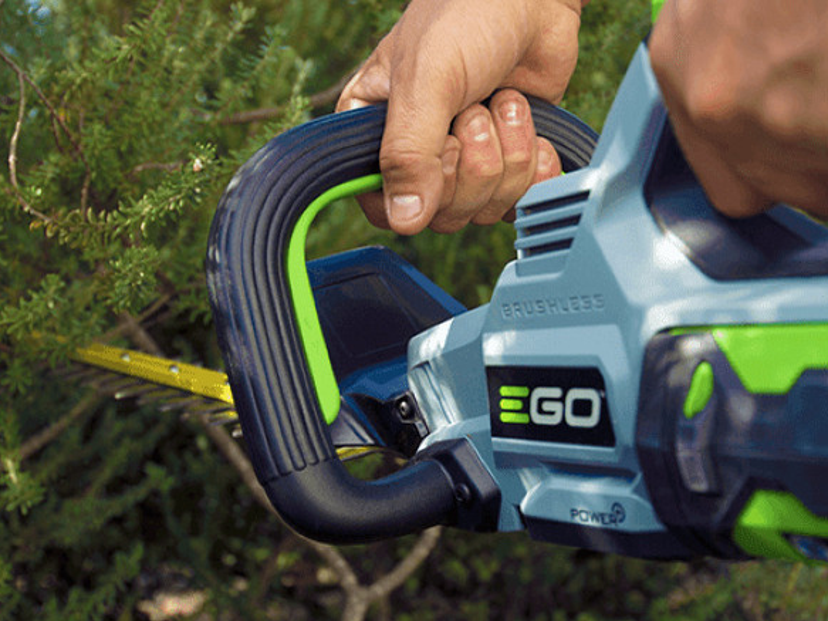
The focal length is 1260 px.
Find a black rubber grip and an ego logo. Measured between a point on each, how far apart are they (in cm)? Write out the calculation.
Black rubber grip: pixel (279, 337), depth ≈ 57.7 cm
Ego logo: pixel (550, 405), depth ≈ 53.6 cm
Difference in the image plane ≈ 12.3 cm
Depth difference = 57.7 - 53.6 = 4.1 cm
Total distance = √(difference in the image plane² + depth difference²) = √(12.3² + 4.1²) = 13.0 cm
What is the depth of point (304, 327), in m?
0.599
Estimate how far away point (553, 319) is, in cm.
53.3
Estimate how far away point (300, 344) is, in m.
0.590
